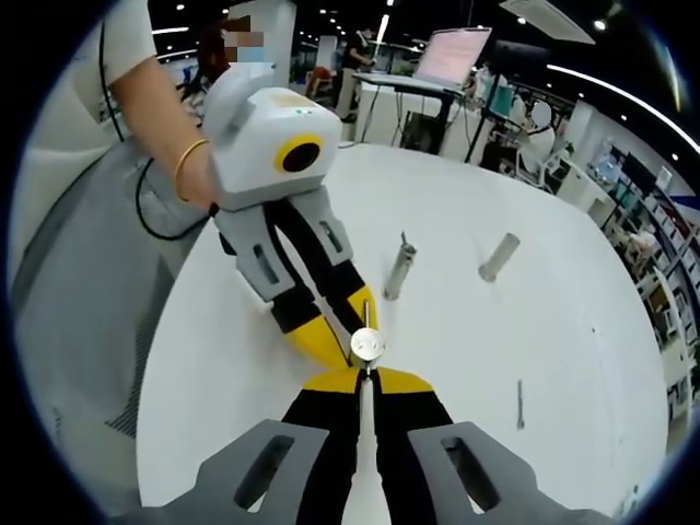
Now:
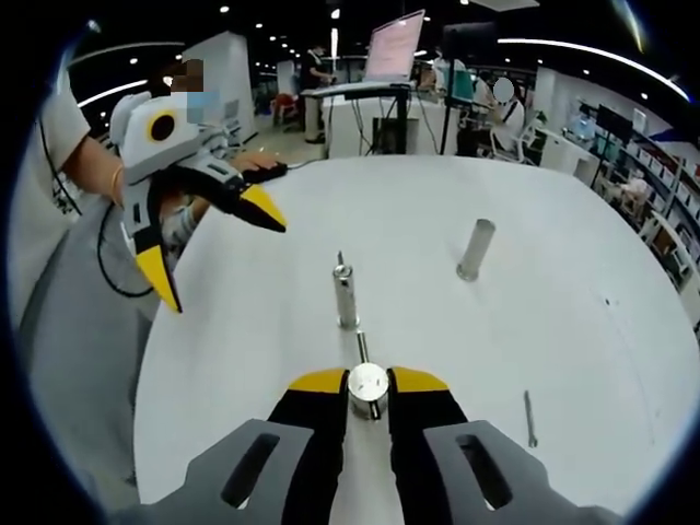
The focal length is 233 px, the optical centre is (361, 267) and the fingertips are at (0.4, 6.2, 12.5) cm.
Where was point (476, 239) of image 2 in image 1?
[502, 249]
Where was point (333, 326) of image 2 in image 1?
[375, 294]
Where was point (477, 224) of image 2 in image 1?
[506, 237]
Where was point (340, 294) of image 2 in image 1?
[400, 268]
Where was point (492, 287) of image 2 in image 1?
[506, 292]
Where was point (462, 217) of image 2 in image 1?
[489, 226]
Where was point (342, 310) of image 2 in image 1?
[392, 281]
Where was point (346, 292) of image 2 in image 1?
[406, 267]
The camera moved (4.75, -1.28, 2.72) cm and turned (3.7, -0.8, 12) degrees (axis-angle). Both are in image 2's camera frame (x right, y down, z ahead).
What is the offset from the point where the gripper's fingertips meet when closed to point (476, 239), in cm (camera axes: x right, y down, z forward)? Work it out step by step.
Same point in image 1: (502, 249)
Lens distortion: too large to triangulate
Depth ≈ 19.4 cm
Right of the camera ≈ 10.5 cm
Down from the camera ≈ -2.6 cm
Offset = (right, down, depth) - fingertips = (10.5, -2.6, 19.4) - (0.4, 6.2, 12.5) = (10.1, -8.8, 6.9) cm
Between the fingers? no
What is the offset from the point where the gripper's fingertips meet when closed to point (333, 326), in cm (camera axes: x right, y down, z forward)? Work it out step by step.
Same point in image 1: (375, 294)
Lens distortion: small
With the camera's turn undone = (375, 294) rotated by (-3.7, 0.8, -12) degrees = (385, 305)
Disparity in x = 385 - 333 = 52 px
Pixels from centre = 385 - 361 = 24 px
Depth = (focal length * move right - pixels from centre * move ahead) / disparity = (233 * 4.75 - 24 * 2.72) / 52 = (1106.75 - 65.28) / 52 = 1041.47 / 52 = 20.0 cm
Right of the camera ≈ -2.5 cm
Down from the camera ≈ 5.2 cm
Offset = (right, down, depth) - fingertips = (-2.5, 5.2, 20.0) - (0.4, 6.2, 12.5) = (-2.9, -1.0, 7.5) cm
Between the fingers? no
